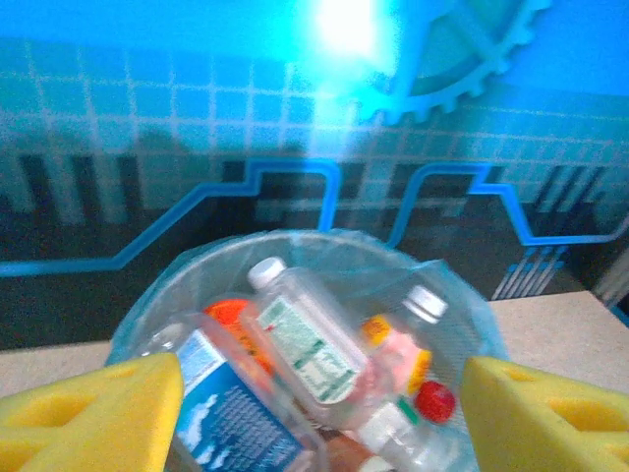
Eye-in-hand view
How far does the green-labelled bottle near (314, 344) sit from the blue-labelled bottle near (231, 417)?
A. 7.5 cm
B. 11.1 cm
A
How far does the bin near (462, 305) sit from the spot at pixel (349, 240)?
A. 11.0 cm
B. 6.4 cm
A
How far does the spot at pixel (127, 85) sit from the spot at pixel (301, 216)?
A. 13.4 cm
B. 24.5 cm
B
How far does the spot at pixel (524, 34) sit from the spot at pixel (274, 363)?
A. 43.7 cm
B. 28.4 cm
A
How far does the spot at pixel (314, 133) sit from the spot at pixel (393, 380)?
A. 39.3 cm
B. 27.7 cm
B
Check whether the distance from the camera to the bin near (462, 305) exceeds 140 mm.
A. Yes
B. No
A
